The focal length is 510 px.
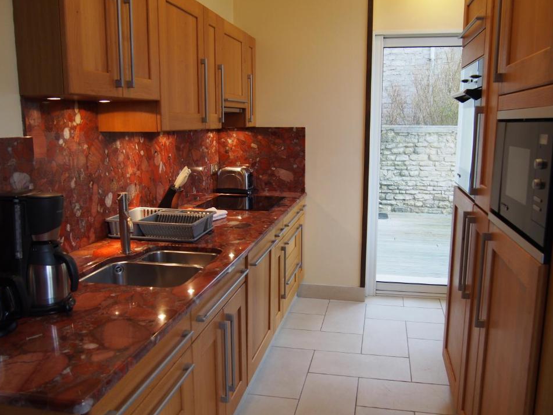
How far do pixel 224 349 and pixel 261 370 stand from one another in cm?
99

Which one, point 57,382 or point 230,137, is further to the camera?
point 230,137

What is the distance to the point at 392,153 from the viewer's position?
416 centimetres

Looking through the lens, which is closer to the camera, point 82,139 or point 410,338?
point 82,139

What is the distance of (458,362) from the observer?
2.43 meters

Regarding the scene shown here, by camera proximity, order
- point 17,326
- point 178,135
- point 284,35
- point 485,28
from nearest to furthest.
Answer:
point 17,326 → point 485,28 → point 178,135 → point 284,35

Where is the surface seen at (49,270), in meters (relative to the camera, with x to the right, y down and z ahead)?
(-0.66, 0.18, 1.48)

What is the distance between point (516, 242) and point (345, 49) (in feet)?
8.86

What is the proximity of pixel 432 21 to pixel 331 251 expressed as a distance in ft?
6.28

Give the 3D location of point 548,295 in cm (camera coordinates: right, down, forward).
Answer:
(70, 22, 128)

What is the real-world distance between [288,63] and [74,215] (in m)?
2.31

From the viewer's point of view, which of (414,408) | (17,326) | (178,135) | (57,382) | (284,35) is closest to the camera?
(57,382)

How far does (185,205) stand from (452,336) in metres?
1.84

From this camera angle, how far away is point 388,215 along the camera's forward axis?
169 inches

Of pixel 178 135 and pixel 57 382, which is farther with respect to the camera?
pixel 178 135

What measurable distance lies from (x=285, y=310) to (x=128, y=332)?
220 centimetres

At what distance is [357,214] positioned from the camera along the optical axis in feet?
13.3

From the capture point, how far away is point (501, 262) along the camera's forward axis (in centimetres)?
168

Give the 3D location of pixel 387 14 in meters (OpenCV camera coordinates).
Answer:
(0.83, -1.45, 3.79)

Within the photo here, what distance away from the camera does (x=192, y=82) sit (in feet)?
8.79

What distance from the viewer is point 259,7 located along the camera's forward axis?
155 inches

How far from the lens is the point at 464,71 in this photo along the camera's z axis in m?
2.46
